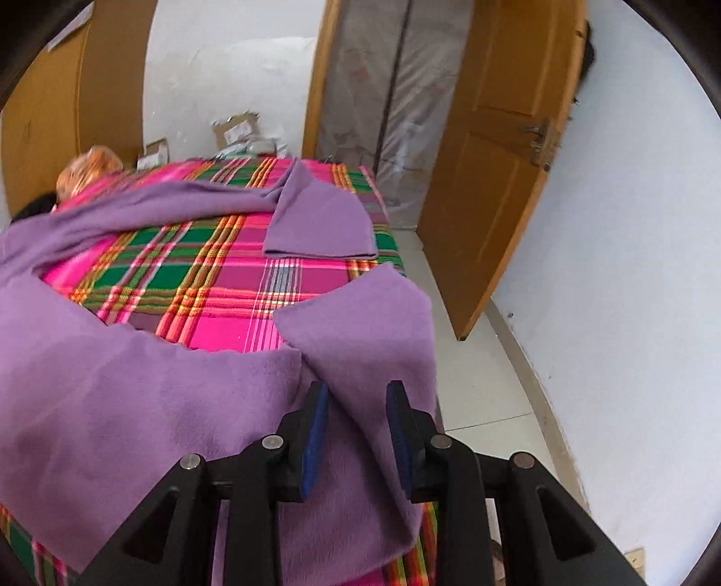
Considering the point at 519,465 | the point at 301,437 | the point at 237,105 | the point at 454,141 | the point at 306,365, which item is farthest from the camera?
the point at 454,141

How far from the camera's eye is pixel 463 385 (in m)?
1.045

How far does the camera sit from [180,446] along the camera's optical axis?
104mm

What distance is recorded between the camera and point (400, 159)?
1.560 meters

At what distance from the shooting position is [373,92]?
1.224m

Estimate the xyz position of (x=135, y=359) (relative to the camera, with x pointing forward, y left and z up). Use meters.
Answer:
(0.126, 0.133, -0.025)

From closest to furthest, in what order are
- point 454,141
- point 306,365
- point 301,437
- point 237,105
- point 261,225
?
point 301,437, point 306,365, point 261,225, point 237,105, point 454,141

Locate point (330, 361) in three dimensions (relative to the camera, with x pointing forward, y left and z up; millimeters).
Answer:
(153, 15, -25)

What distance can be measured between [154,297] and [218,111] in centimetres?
141.1

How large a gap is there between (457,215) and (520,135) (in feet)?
1.913

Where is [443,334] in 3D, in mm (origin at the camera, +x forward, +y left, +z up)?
(1239, -396, -78)

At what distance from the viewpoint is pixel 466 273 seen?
116.6cm

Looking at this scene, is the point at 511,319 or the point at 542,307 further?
the point at 511,319

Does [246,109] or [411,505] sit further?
[246,109]

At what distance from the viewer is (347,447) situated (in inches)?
4.79

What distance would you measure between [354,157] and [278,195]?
1485 millimetres

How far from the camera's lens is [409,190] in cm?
172.4

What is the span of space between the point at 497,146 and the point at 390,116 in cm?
79.2

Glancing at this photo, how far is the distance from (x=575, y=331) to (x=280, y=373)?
3.564 feet

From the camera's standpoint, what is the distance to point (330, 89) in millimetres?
1173

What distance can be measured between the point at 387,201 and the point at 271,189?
1.612 m

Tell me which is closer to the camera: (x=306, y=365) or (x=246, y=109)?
(x=306, y=365)

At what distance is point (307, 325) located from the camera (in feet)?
0.564
